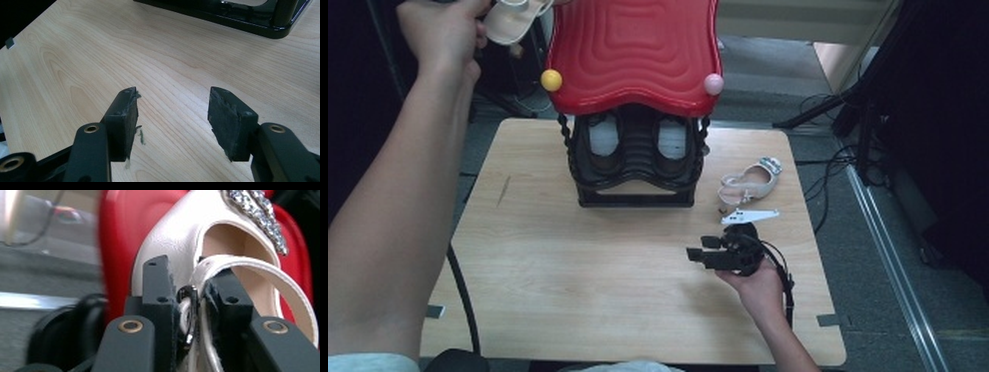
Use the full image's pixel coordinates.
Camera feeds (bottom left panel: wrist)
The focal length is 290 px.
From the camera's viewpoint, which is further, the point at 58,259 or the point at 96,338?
the point at 58,259

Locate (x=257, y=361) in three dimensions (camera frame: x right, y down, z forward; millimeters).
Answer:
(23, 19, 69)

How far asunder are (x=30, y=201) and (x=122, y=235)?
4.744ft

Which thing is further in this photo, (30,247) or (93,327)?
(30,247)

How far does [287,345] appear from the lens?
66 mm

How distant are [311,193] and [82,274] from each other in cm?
125.6

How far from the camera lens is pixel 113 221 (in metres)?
0.203

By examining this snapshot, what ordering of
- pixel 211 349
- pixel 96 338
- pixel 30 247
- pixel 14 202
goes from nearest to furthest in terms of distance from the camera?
pixel 211 349
pixel 96 338
pixel 14 202
pixel 30 247

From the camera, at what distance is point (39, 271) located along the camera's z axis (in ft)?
5.115

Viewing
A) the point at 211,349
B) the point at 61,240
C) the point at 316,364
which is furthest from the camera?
the point at 61,240

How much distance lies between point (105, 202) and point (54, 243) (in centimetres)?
167.7

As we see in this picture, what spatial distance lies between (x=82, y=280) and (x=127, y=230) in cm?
153.5

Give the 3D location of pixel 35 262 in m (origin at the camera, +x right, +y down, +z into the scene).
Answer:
(-0.684, -0.104, 1.587)

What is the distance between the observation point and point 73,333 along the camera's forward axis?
33.2 cm

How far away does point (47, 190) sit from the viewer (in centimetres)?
140.4

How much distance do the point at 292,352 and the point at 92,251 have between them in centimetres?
191.9

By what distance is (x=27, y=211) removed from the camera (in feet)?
4.953

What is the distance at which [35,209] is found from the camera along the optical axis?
1.530m

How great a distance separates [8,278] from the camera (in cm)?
142.1

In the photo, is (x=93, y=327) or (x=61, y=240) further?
(x=61, y=240)

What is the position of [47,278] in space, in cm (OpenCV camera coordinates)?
(-60.4, -1.5, 155.6)

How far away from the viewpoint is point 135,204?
0.737 feet

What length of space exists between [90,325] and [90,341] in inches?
0.73
